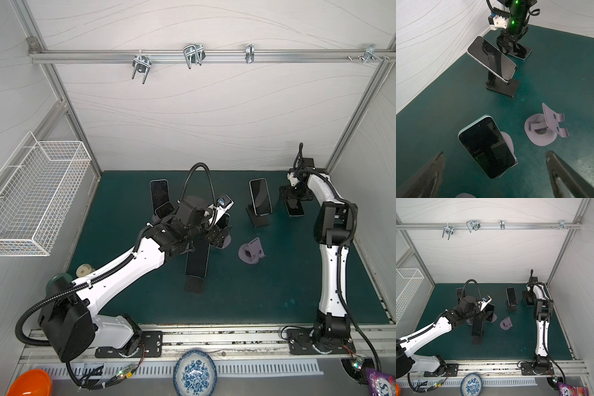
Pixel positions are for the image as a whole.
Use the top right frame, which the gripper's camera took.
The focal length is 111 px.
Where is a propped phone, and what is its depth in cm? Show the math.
Location: (486, 145)
Opposite edges: (473, 157), (503, 138)
Span in pixels = sqrt((503 - 473)^2 + (157 - 138)^2) = 36 px
Actual span: about 7.0 cm
Distance = focal length * actual span / span in pixels = 111 * 7.0 / 36 = 21.6 cm
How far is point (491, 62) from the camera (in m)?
0.322
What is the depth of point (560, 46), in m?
0.458
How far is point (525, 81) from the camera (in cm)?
41.0
